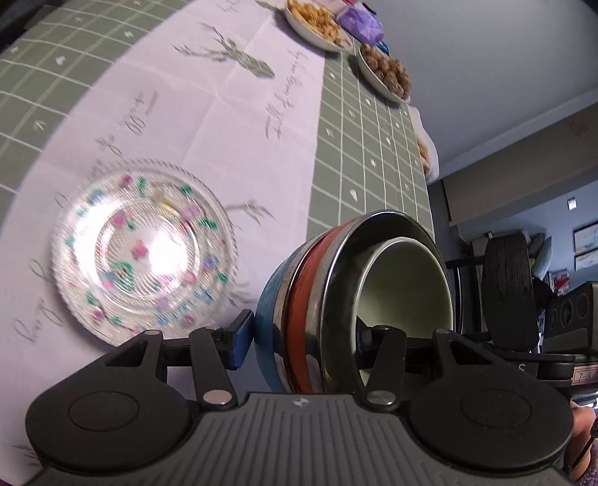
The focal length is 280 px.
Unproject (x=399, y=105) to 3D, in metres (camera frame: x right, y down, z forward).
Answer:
(0.274, -0.395, 0.656)

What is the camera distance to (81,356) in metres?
0.153

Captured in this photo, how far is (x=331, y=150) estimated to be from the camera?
0.401 m

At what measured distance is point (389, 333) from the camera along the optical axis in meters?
0.099

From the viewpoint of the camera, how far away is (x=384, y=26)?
790 millimetres

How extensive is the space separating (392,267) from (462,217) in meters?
2.689

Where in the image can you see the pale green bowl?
(407, 285)

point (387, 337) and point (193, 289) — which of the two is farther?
point (193, 289)

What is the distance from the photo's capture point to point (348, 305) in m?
0.110

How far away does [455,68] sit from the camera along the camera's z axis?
895mm

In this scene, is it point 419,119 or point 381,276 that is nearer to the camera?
point 381,276

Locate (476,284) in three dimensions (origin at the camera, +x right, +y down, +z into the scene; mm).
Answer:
(1703, 339, 2278)

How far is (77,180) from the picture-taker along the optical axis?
0.183 m

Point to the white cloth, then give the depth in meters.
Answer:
[209,123], 0.285 meters

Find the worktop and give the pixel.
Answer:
(366, 157)

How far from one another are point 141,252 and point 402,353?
19.7cm

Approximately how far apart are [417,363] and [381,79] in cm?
66.0

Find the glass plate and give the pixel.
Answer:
(144, 254)

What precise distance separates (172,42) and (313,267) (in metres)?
0.387

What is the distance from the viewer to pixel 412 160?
22.55 inches

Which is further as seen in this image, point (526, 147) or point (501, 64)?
point (526, 147)

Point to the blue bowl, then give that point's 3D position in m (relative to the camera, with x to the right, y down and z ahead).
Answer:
(270,318), at (-0.013, 0.032, 0.126)
